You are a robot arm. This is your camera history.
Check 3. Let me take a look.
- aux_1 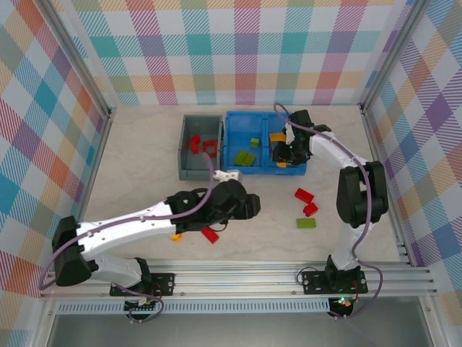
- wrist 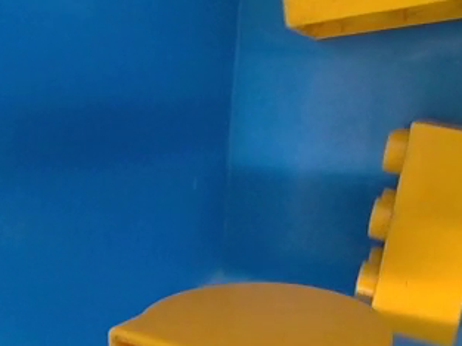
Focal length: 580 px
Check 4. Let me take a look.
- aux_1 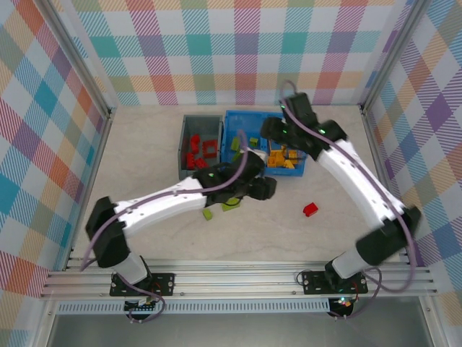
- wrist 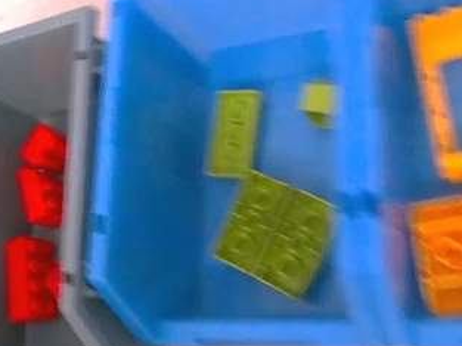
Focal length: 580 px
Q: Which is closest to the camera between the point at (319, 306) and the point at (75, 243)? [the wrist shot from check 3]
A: The point at (319, 306)
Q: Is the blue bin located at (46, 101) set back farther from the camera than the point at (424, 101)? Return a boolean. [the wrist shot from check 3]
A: False
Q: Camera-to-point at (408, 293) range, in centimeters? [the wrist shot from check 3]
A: Approx. 12.8 cm
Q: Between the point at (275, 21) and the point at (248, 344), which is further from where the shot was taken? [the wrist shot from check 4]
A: The point at (275, 21)
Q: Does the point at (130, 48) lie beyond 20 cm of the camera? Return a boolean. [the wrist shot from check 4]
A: True
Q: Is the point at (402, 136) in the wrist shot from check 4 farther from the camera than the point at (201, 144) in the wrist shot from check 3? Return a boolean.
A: True
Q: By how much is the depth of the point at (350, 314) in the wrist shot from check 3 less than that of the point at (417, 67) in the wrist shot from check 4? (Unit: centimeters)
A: 29.3 cm
